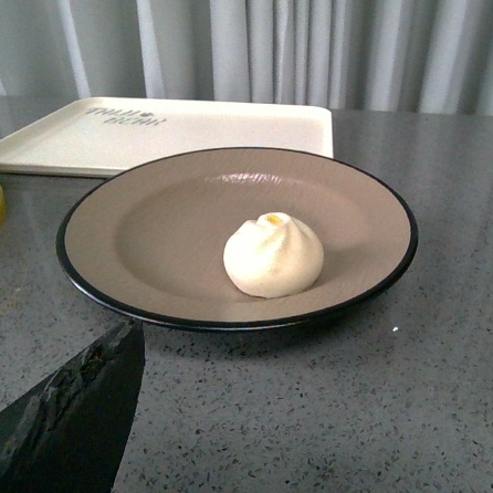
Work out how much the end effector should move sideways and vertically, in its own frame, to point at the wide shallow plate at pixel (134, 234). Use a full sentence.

It's 10.8 centimetres to the left and 8.3 centimetres down in the gripper's frame.

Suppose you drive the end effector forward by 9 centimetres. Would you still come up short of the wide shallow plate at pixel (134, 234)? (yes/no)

yes

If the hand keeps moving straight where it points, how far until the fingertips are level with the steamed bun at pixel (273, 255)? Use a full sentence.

The approach depth from the fingertips to the steamed bun at pixel (273, 255) is about 12.3 centimetres.

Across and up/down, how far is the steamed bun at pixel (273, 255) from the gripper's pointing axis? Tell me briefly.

Move 1.1 centimetres to the left and 6.0 centimetres down.

